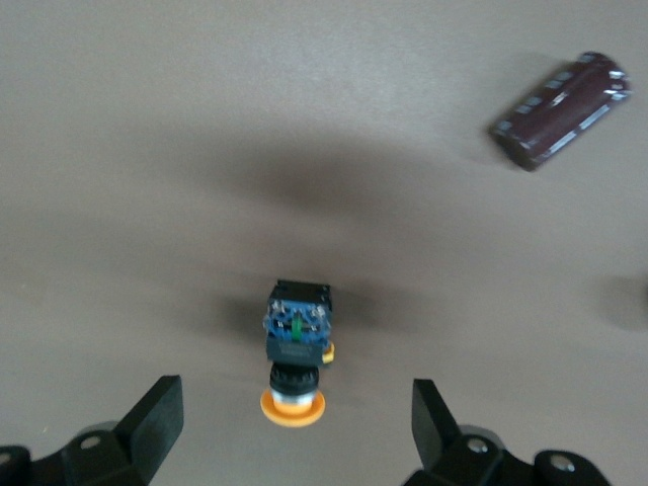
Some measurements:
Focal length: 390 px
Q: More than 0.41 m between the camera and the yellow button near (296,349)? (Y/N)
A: N
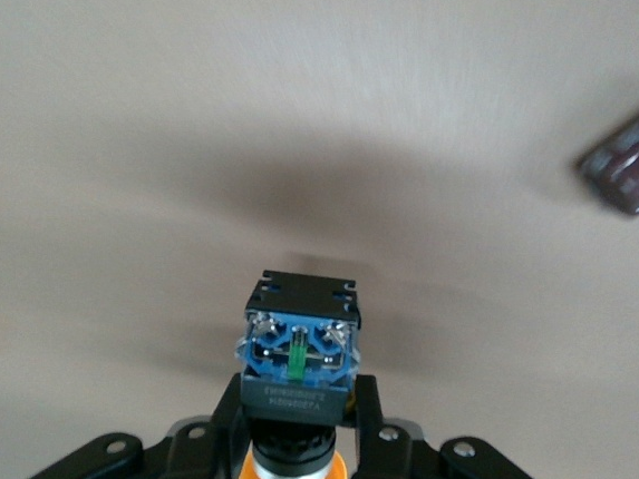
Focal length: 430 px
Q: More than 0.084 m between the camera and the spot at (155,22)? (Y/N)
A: Y
